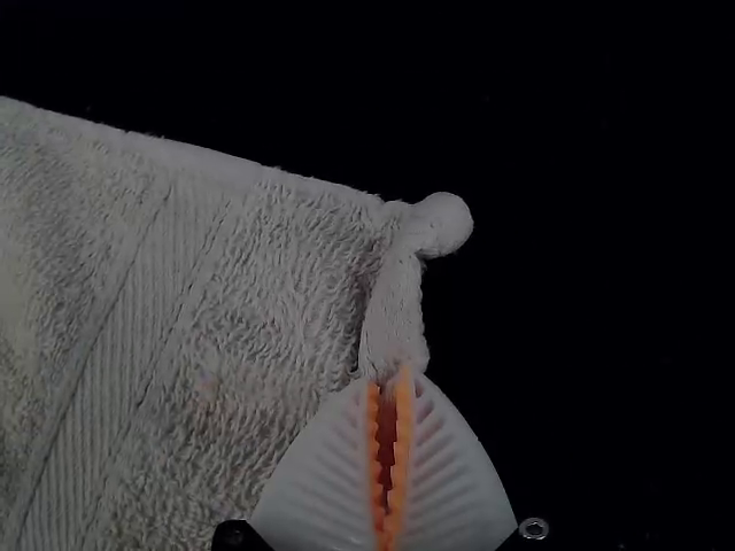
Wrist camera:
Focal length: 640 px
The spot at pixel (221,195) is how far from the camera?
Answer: 13.8 centimetres
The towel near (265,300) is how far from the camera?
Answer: 12.6 centimetres
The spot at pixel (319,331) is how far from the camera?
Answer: 12.3 centimetres
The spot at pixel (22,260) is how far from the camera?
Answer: 13.2 centimetres
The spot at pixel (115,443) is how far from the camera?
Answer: 11.7 centimetres
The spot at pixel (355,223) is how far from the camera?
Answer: 13.1 centimetres
